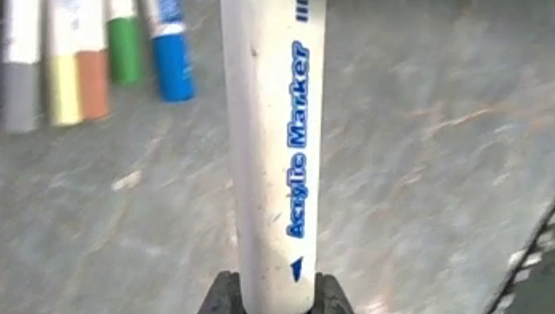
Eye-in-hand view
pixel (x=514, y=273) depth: 0.414 m
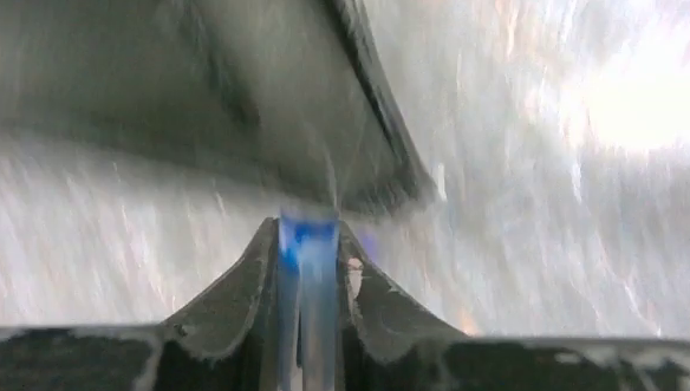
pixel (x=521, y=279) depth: 0.281 m
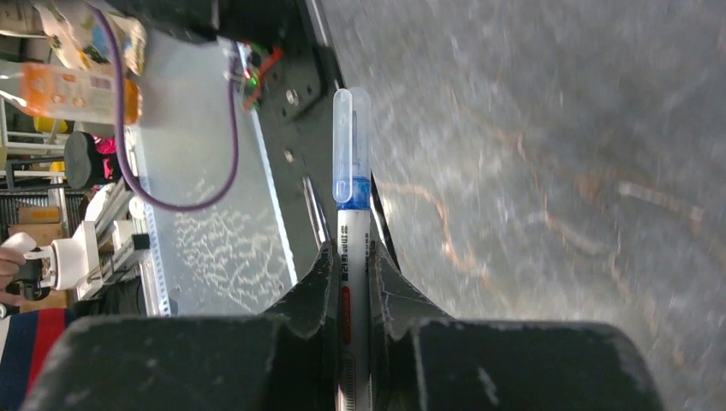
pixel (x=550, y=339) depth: 0.033 m
